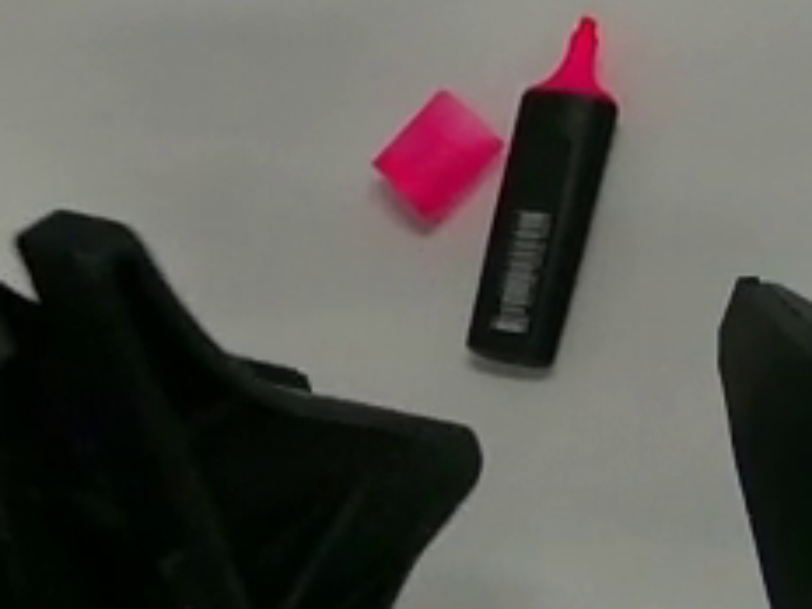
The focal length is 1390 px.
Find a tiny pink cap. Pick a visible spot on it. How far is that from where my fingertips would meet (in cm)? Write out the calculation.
Where the fingertips would meet: pixel (325, 326), depth ≈ 14.9 cm
Tiny pink cap: pixel (432, 162), depth ≈ 38.4 cm
Ahead = object depth - fingertip depth = 38.4 - 14.9 = 23.5 cm
Right of the fingertips ≈ 2.1 cm
Down from the fingertips ≈ -1.5 cm
Total distance = √(ahead² + right² + down²) = √(23.5² + 2.1² + (-1.5)²) = 23.6 cm
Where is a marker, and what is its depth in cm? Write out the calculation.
Pixel: (565, 120)
Opposite edges: (506, 361), (591, 21)
Apparent span = √((591 - 506)² + (361 - 21)²) = 350 px
Actual span ≈ 9.8 cm
Distance from the camera = focal length × actual span / apparent span = 1390 × 9.8 / 350 = 38.9 cm
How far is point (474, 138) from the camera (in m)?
0.38
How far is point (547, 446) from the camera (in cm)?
34.7
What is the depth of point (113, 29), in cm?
47.1
